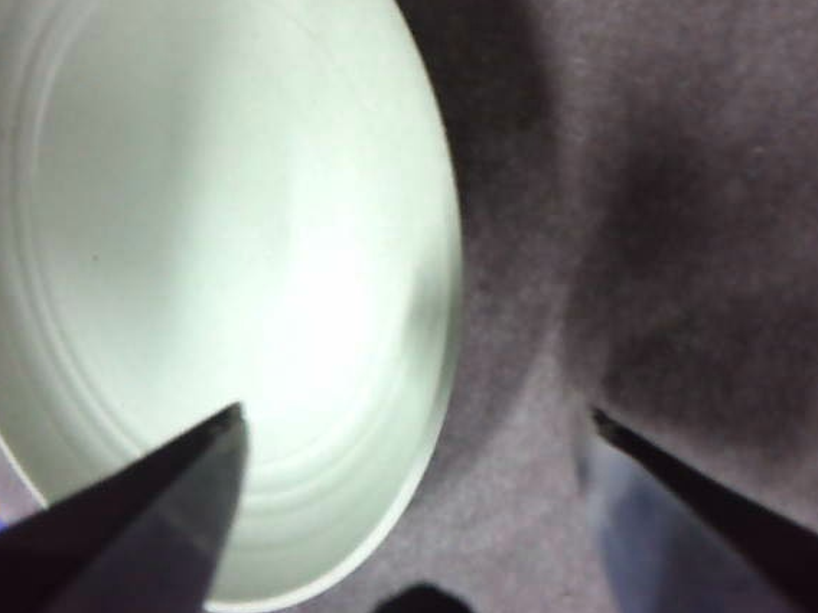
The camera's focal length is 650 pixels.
**Relative to where the hand is now, is the plate at pixel <157, 238> left or right?
(A) right (B) left**
B

**Forward gap along the tool axis between gripper tips and the plate at pixel <157, 238>?
(A) 11 centimetres (B) 7 centimetres (C) 5 centimetres**
B

